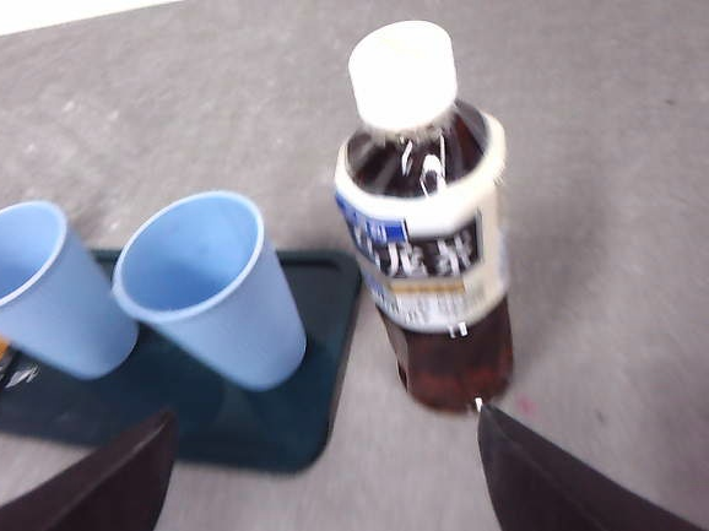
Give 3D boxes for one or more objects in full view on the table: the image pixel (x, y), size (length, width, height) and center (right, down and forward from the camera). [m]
dark brown bottle: [417, 195]; [0.056, 0.040, 0.207]; [0.036, 0.007, 0.240] m

